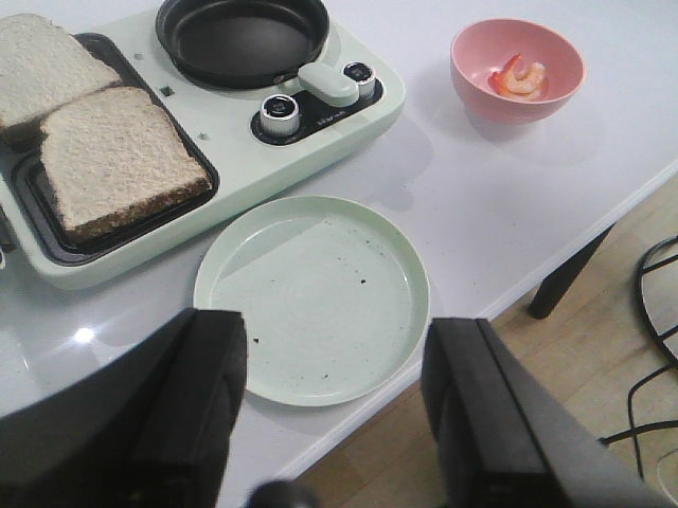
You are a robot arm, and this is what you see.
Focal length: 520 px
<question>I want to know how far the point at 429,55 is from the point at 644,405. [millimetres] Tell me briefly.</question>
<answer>It comes to 1029 millimetres.</answer>
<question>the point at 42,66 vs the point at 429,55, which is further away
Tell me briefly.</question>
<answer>My answer is the point at 429,55.</answer>
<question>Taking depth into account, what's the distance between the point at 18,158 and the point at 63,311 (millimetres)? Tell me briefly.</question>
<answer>Estimated: 129 millimetres.</answer>
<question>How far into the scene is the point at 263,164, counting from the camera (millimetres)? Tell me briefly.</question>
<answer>Estimated at 429 millimetres.</answer>
